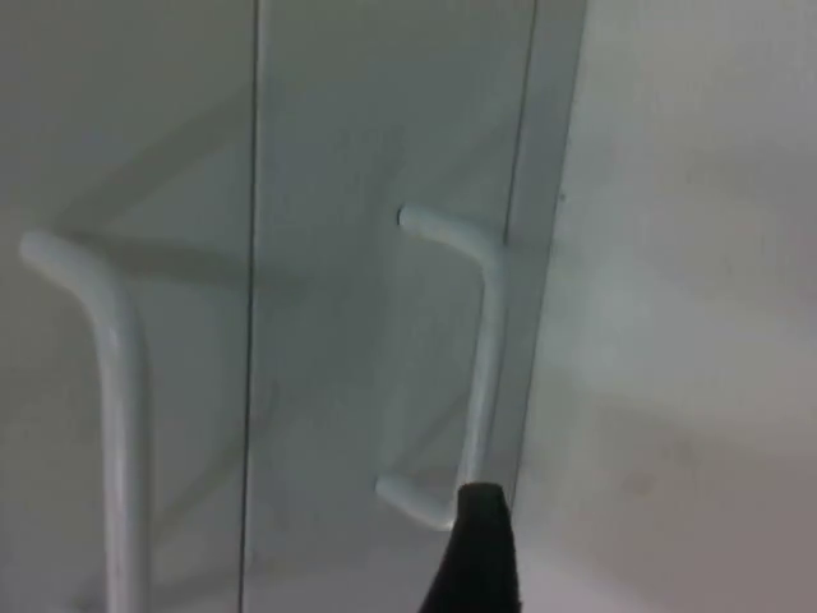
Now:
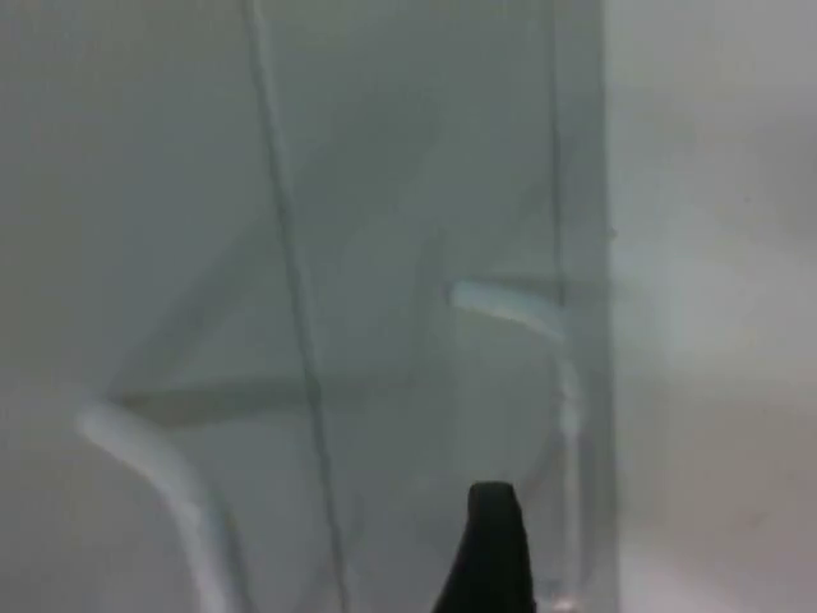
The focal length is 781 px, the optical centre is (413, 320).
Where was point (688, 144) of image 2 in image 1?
[618, 117]
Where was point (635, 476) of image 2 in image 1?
[525, 428]
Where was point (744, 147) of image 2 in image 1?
[667, 126]
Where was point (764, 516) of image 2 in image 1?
[632, 474]
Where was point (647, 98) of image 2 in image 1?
[589, 68]
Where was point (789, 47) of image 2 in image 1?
[720, 36]
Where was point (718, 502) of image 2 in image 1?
[594, 457]
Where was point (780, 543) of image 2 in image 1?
[643, 500]
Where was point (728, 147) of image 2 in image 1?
[652, 124]
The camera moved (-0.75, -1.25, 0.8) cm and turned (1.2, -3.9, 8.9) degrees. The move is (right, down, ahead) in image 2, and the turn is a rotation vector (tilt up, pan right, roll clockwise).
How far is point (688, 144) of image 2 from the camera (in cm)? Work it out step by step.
In image 1: (618, 117)
Lens distortion: small
Corrected for the turn = (618, 117) rotated by (-1.2, 3.9, -8.9) degrees = (641, 97)
Disparity in x = 641 − 688 = -47 px
Pixels from centre = 641 − 413 = 228 px
Depth = (focal length × move right − pixels from centre × move ahead) ÷ disparity = (781 × (-0.75) − 228 × 0.8) ÷ (-47) = (-585.75 − 182.4) ÷ (-47) = -768.15 ÷ (-47) = 16.3 cm
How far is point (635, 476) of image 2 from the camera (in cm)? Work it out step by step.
In image 1: (525, 428)
Lens distortion: small
Corrected for the turn = (525, 428) rotated by (-1.2, 3.9, -8.9) degrees = (597, 423)
Disparity in y = 423 − 476 = -53 px
Pixels from centre = 423 − 320 = 103 px
Depth = (focal length × move down − pixels from centre × move ahead) ÷ disparity = (781 × (-1.25) − 103 × 0.8) ÷ (-53) = (-976.25 − 82.4) ÷ (-53) = -1058.65 ÷ (-53) = 20.0 cm
